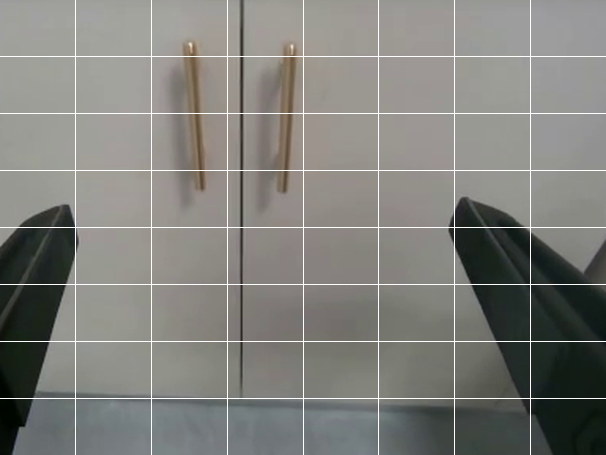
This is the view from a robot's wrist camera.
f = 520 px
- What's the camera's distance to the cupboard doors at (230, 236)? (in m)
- about 0.574 meters
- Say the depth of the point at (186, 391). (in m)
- about 0.779 meters
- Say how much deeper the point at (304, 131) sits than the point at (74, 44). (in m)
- about 0.081 meters
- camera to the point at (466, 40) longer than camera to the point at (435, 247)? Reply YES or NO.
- NO
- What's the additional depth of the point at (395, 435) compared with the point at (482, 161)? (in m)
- about 0.372 meters
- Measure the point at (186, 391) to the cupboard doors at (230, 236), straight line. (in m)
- about 0.335 meters
